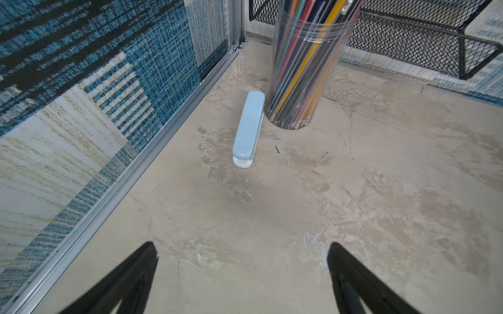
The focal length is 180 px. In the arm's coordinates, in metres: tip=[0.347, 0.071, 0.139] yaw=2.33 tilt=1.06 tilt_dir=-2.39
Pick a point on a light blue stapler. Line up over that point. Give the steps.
Light blue stapler: at (249, 127)
Where the gripper would land: (243, 266)
Gap right in the image ≈ 0.007 m
Gap up in the image ≈ 0.159 m
Image right, in the arm's axes = (cos(yaw), sin(yaw)) = (cos(2.33), sin(2.33)) = (-0.688, 0.725)
Image up, in the arm's axes = (-sin(yaw), cos(yaw)) = (-0.725, -0.688)
Move = gap right · image right + gap up · image up = 0.007 · (-0.688, 0.725) + 0.159 · (-0.725, -0.688) = (-0.120, -0.104) m
Target = tip + move = (0.347, 0.071) + (-0.120, -0.104) = (0.227, -0.033) m
Distance to move = √((-0.120)² + (-0.104)²) = 0.159 m
Already lined up (within 0.02 m)? 0.159 ≥ 0.02, so no
